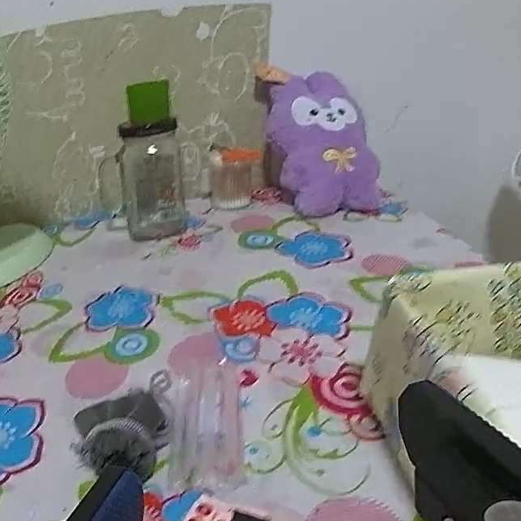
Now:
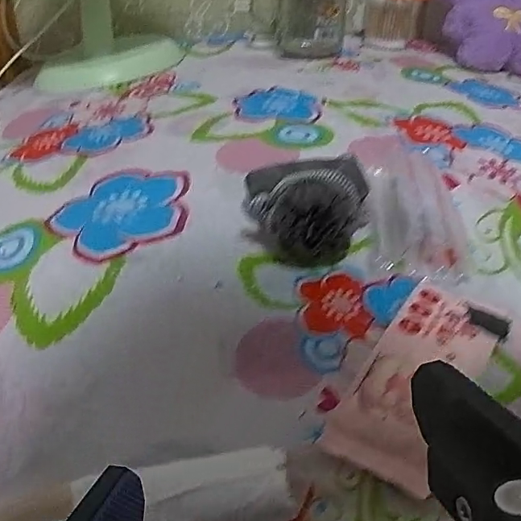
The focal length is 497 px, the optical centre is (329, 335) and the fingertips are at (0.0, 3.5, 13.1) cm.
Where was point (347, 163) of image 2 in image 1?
[145, 397]
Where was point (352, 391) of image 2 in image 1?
out of view
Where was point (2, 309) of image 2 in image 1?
out of view
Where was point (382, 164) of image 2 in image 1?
[190, 375]
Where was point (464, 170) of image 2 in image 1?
[266, 360]
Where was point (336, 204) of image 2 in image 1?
[129, 447]
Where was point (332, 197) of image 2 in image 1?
[125, 443]
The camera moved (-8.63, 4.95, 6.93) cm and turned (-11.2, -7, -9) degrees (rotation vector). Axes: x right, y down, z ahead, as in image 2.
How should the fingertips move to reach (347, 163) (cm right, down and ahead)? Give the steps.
In image 1: (145, 397)
Lens distortion: too large to triangulate
Estimated depth: about 22.8 cm
Right of the camera: about 0.9 cm
Down from the camera: about -8.3 cm
From the fingertips = (right, down, depth) - fingertips = (0.9, -8.3, 22.8) - (0.0, 3.5, 13.1) = (0.9, -11.8, 9.7) cm
Between the fingers? no
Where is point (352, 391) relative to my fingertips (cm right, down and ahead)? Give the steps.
In image 1: out of view, so can't triangulate
Estimated depth: about 16.6 cm
Right of the camera = (x - centre x) * depth / focal length = (352 - 329) * 16.6 / 497 = 0.8 cm
Down from the camera = (y - centre y) * depth / focal length = (391 - 335) * 16.6 / 497 = 1.9 cm
From the fingertips = (right, down, depth) - fingertips = (0.8, 1.9, 16.6) - (0.0, 3.5, 13.1) = (0.8, -1.6, 3.5) cm
Between the fingers? no
